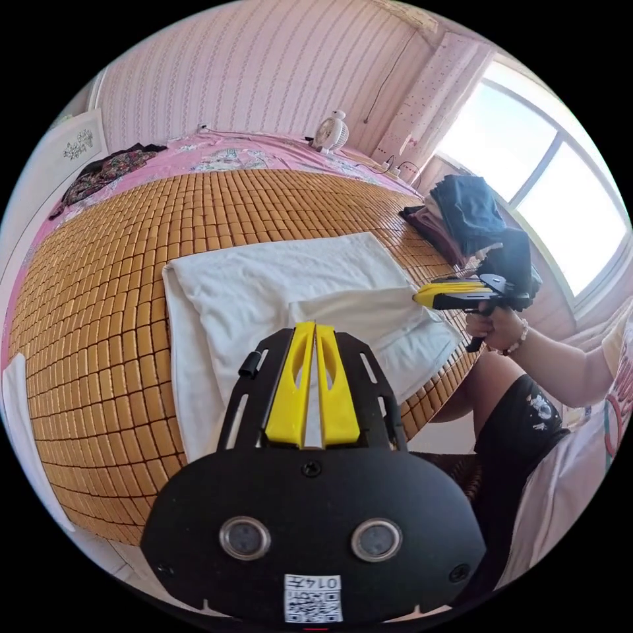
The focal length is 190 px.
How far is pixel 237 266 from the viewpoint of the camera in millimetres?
256

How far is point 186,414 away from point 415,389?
30.2 centimetres

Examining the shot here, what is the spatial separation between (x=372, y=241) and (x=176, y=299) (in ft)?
1.35

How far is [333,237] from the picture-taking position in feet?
1.22

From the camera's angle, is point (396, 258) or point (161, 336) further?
point (396, 258)

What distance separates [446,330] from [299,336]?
346 millimetres

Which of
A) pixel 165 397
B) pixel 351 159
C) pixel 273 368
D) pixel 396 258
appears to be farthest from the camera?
pixel 351 159

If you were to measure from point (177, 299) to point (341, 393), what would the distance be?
242 millimetres

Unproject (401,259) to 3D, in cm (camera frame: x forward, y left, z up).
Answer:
(42.1, -20.5, 15.9)

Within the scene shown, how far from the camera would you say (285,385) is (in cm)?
7.8

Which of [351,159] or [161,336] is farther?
[351,159]

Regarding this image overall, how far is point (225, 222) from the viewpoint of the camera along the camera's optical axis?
309 mm

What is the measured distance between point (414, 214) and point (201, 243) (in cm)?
66.7

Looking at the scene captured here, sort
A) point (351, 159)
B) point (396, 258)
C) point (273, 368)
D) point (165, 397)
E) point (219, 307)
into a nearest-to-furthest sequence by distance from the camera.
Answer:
1. point (273, 368)
2. point (165, 397)
3. point (219, 307)
4. point (396, 258)
5. point (351, 159)

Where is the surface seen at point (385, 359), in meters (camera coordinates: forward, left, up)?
(0.256, -0.095, -0.052)

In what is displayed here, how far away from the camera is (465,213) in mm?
407

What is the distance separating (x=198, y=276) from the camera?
0.723 feet

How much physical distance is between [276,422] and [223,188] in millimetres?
557

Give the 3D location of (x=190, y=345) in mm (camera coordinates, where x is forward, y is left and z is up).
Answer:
(185, 152, -26)

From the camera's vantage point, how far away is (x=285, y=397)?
7.3 centimetres

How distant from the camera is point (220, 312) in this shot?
8.29 inches

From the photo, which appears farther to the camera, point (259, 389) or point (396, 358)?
point (396, 358)

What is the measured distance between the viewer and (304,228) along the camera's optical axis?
37.0 cm
